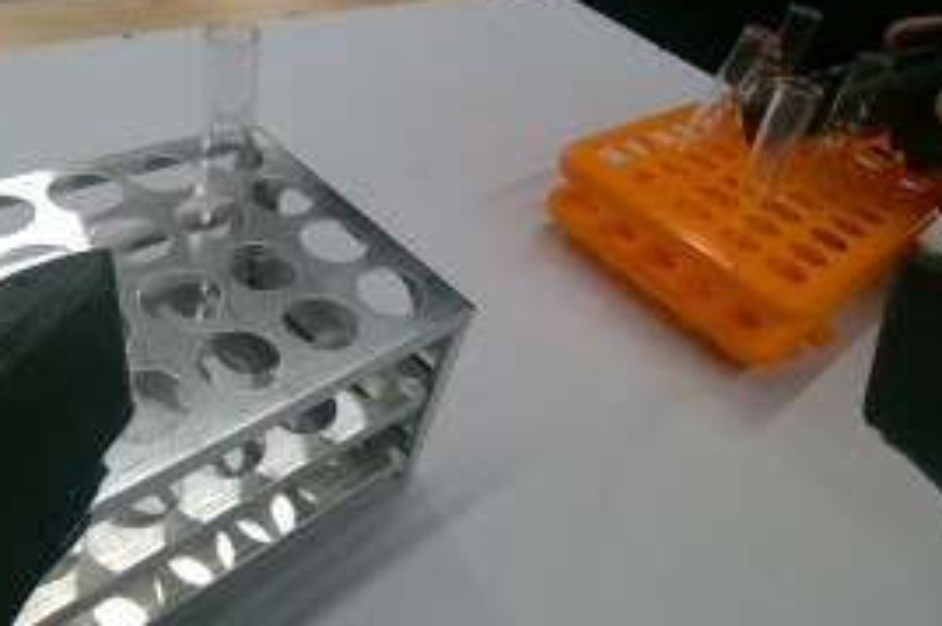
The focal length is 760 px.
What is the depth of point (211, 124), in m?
0.220
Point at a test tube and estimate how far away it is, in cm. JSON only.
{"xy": [796, 92], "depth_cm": 26.9}
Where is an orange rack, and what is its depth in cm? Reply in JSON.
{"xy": [747, 267], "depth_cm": 29.7}
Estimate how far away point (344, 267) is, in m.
0.201
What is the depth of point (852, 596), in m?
0.247
